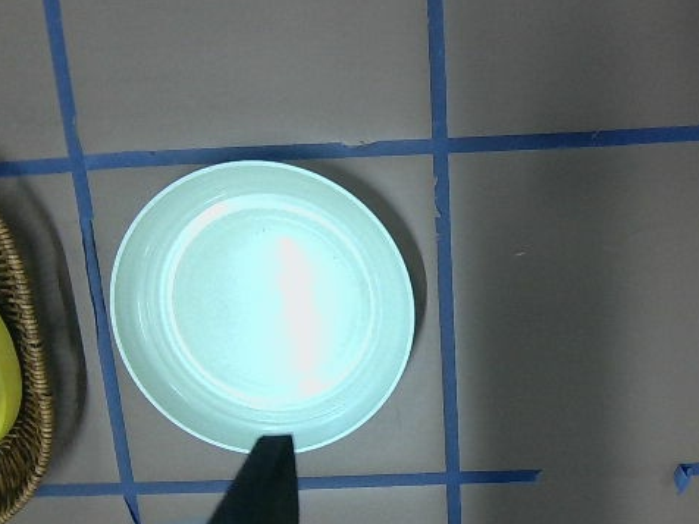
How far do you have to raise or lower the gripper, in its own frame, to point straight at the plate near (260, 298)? The gripper should go 31 mm down.
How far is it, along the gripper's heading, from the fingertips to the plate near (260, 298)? Close to 298 mm.
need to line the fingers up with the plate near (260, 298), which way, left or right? Left for the plate near (260, 298).
